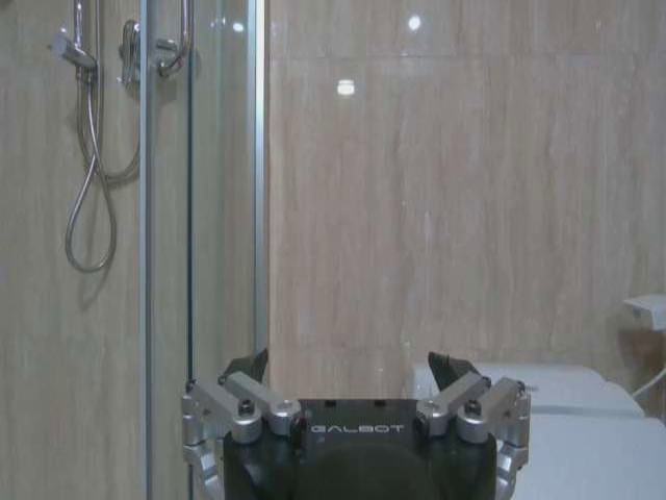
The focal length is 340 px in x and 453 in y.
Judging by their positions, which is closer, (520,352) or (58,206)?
(520,352)

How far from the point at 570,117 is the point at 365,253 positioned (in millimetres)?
594

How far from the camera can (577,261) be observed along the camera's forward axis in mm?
846

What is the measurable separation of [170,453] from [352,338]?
1.606 ft

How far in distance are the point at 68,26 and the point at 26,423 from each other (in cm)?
86.6

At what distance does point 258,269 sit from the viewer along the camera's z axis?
0.881m

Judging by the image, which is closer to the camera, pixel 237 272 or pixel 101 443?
pixel 237 272

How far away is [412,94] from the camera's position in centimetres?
91.3

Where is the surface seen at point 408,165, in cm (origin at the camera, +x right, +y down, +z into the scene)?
(19.7, -17.5, 90.7)

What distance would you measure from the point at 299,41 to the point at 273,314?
0.570 meters

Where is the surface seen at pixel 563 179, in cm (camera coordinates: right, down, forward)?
(58.8, -13.9, 86.1)

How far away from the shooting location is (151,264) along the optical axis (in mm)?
458

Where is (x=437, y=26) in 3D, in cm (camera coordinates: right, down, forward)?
(27.9, -45.8, 91.3)

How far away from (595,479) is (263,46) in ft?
3.215

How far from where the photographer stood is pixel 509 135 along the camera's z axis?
883 mm

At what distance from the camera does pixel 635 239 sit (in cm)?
83.0

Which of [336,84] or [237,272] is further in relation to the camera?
[336,84]

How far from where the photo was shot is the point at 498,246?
0.872 metres

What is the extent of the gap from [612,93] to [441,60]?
437 mm

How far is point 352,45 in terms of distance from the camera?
0.929 meters

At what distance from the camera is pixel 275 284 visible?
0.927 m
